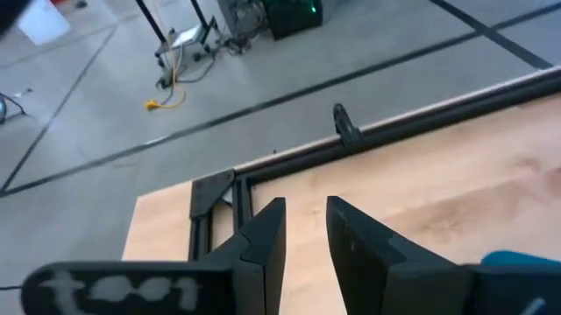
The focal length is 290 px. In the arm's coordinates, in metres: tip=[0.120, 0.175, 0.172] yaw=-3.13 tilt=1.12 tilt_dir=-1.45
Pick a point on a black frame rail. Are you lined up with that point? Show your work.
Black frame rail: at (521, 91)
Going straight down, the gripper lands: below the picture
Offset right in the picture ~ 0.249 m
Offset up in the picture ~ 0.232 m
Picture right, in the arm's axes = (cos(yaw), sin(yaw)) = (cos(-3.13), sin(-3.13)) = (-1.000, -0.012)
Picture up, in the arm's axes = (-sin(yaw), cos(yaw)) = (0.012, -1.000)
Move = offset right * picture right + offset up * picture up = 0.249 * (-1.000, -0.012) + 0.232 * (0.012, -1.000) = (-0.246, -0.235) m
Goal = tip + move = (0.120, 0.175) + (-0.246, -0.235) = (-0.126, -0.060) m
Length of the move = sqrt((-0.246)**2 + (-0.235)**2) = 0.340 m
Lined up (within 0.02 m)? 0.340 >= 0.02, so no
